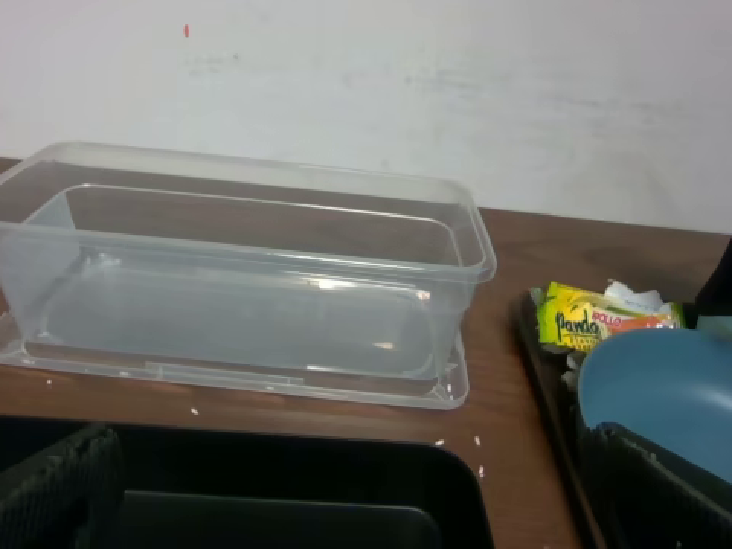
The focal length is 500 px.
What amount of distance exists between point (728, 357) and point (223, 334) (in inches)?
13.25

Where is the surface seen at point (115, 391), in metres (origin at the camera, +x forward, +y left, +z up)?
(0.309, 0.160, -0.074)

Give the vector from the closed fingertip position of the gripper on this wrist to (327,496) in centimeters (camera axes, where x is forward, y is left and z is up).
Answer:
(16.2, 1.6, -8.2)

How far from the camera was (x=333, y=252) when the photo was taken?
0.405m

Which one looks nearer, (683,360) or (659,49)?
(683,360)

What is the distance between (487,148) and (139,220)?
39.1 cm

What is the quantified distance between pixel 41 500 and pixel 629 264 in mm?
579

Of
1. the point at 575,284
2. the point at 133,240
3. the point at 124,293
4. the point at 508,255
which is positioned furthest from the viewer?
the point at 508,255

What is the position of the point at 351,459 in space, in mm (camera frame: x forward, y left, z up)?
(244, 7, -92)

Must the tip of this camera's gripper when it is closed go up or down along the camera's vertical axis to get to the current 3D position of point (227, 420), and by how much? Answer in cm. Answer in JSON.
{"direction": "down", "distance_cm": 5.5}

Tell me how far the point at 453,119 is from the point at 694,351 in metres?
0.345

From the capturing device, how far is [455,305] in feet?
0.991

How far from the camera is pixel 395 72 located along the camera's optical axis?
53.9 cm

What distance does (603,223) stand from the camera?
0.628 meters

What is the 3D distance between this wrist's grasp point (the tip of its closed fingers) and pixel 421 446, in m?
0.156

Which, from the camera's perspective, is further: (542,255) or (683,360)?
(542,255)

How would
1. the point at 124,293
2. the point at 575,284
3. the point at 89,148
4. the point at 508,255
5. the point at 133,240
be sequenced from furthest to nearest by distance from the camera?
the point at 508,255, the point at 575,284, the point at 89,148, the point at 124,293, the point at 133,240

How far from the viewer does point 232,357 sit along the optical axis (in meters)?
0.331

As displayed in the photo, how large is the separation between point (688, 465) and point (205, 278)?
0.261 m

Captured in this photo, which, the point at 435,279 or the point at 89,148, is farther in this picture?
the point at 89,148

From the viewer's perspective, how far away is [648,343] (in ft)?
1.108

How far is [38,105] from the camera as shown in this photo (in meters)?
0.556

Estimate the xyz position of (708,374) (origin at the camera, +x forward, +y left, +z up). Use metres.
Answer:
(0.340, -0.232, -0.068)

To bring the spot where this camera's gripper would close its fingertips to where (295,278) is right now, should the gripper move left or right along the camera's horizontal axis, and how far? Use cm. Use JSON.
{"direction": "left", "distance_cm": 3.8}

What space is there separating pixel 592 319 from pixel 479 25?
13.17 inches

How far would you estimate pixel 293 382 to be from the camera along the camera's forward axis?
33.1 centimetres

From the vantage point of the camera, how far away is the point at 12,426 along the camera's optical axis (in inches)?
9.19
